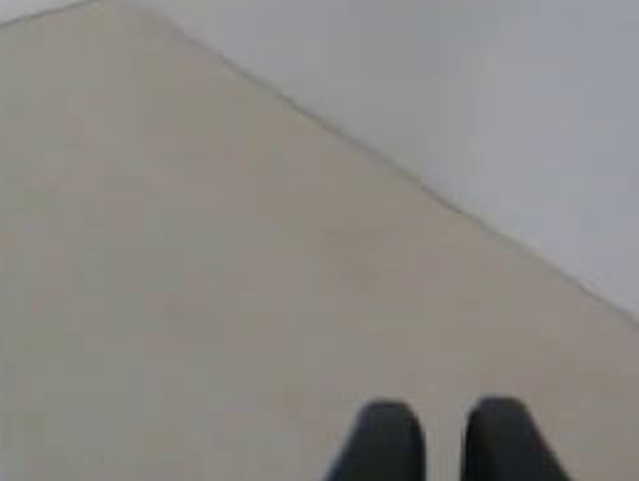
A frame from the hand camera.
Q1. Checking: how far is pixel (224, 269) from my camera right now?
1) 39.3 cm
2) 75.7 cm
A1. 2)

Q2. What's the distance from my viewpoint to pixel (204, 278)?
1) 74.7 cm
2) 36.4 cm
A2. 1)

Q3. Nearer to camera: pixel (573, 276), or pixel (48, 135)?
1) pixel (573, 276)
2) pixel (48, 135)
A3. 1)

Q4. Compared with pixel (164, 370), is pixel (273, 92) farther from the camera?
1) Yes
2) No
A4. 1)

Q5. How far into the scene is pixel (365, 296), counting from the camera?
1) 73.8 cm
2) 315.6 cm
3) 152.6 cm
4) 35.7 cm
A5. 1)

